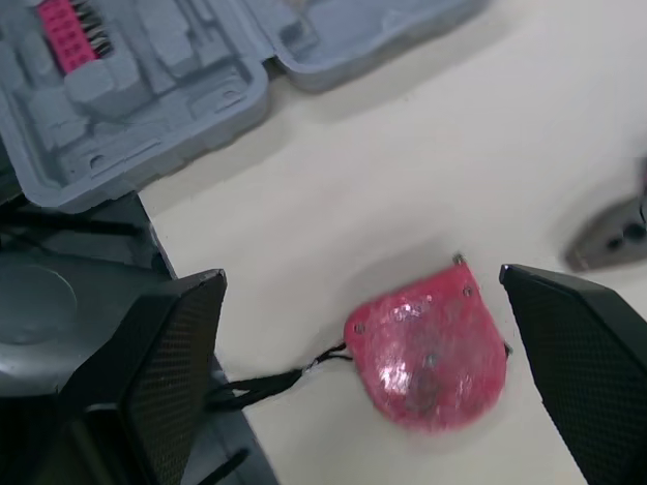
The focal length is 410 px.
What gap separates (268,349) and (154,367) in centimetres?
11.9

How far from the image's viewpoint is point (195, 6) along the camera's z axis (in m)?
0.200

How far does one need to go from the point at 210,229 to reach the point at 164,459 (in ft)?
0.439

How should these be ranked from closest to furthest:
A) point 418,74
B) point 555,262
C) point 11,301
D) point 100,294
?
point 555,262 → point 418,74 → point 11,301 → point 100,294

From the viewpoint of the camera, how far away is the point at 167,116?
0.194 metres

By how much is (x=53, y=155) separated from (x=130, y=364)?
0.174 meters

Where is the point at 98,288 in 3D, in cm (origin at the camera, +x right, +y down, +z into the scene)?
(-15.2, 3.1, 27.4)

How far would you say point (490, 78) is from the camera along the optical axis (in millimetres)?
201

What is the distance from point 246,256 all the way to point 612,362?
0.484 ft

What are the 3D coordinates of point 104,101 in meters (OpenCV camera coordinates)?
(-0.104, -0.067, 0.191)

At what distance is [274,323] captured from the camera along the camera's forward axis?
0.593ft

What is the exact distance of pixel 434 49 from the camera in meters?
0.206

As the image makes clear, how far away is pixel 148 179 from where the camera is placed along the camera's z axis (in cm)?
19.1

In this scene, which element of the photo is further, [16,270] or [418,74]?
[16,270]

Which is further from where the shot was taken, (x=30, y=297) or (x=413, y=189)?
(x=30, y=297)

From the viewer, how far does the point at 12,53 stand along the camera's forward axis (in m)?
0.200

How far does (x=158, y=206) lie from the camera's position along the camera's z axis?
19.3cm

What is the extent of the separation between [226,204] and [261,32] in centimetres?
8.5

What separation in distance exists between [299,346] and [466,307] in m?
0.072

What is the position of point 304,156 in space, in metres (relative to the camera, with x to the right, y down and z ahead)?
(-0.009, -0.041, 0.196)

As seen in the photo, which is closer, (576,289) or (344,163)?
(576,289)

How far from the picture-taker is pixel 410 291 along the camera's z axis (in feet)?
0.547

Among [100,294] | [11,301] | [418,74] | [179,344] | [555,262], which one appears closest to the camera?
[179,344]
